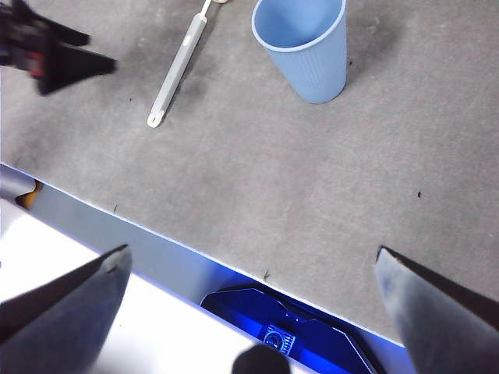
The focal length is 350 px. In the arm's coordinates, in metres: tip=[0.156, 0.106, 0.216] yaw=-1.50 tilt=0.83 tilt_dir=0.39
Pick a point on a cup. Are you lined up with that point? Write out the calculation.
Cup: pixel (302, 33)
Going straight down, the gripper lands at: (330, 302)
Offset right in the picture ≈ -0.001 m
Offset up in the picture ≈ 0.265 m
Picture right, in the arm's axes = (cos(yaw), sin(yaw)) = (cos(-1.50), sin(-1.50)) = (0.071, -0.997)
Picture up, in the arm's axes = (-sin(yaw), cos(yaw)) = (0.997, 0.071)
Move = offset right × picture right + offset up × picture up = -0.001 × (0.071, -0.997) + 0.265 × (0.997, 0.071) = (0.264, 0.020) m
New position = tip + move = (0.156, 0.106) + (0.264, 0.020) = (0.420, 0.126) m
Length of the move = √(0.264² + 0.020²) = 0.265 m
Lined up (within 0.02 m)? 0.265 ≥ 0.02, so no
